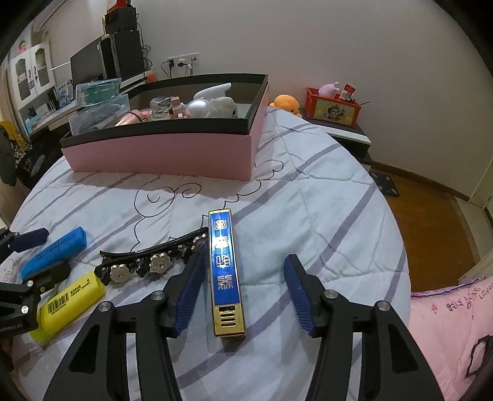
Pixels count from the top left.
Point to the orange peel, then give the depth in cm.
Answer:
I'd need a view that shows the orange peel, and this one doesn't.
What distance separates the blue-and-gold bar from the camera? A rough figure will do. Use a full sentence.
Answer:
The distance between the camera and the blue-and-gold bar comes out to 10 cm.
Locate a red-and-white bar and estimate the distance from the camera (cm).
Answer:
This image doesn't seem to have a red-and-white bar in it.
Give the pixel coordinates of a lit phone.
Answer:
I don't see a lit phone.
